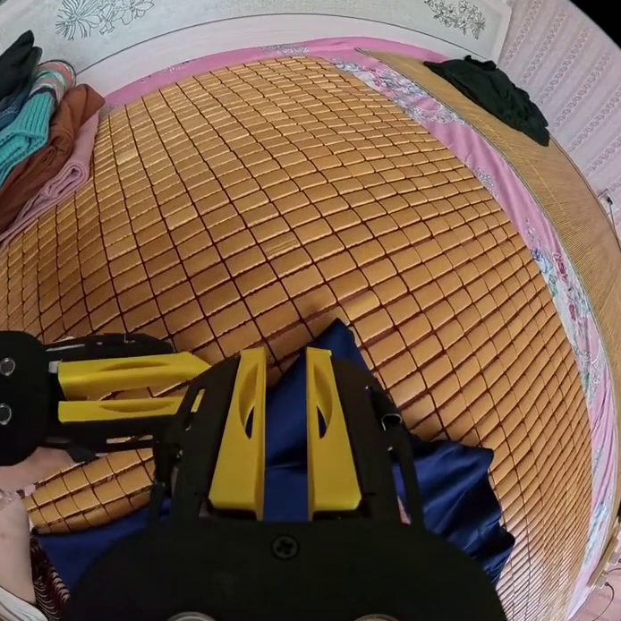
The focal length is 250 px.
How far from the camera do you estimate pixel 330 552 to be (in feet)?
0.118

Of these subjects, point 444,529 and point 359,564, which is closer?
point 359,564

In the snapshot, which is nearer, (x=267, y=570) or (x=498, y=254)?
(x=267, y=570)

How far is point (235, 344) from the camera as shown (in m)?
0.216

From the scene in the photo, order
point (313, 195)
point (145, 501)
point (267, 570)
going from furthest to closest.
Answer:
point (313, 195)
point (145, 501)
point (267, 570)

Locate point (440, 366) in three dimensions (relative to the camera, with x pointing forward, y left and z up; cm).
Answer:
(24.0, -13.7, -5.4)

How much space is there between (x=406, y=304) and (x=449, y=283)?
0.072 m

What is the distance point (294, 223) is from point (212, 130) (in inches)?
8.95

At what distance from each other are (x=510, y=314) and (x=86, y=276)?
0.531 meters

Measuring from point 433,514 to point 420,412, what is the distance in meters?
0.116

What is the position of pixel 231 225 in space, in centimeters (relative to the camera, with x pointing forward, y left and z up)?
(25.7, 8.3, 9.4)

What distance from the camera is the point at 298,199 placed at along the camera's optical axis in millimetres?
279

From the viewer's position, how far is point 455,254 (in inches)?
11.46

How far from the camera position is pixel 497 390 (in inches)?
9.68

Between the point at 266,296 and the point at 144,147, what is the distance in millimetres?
330

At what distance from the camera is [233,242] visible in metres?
0.250

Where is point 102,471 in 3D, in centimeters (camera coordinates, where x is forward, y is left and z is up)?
(15.5, 20.2, -14.9)

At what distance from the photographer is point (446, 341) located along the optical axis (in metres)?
0.249

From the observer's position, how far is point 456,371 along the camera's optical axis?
24.2 centimetres

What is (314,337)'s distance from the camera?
227 mm

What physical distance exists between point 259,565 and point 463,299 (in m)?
0.315

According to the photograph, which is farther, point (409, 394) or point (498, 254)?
point (498, 254)

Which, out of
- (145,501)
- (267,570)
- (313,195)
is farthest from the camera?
(313,195)
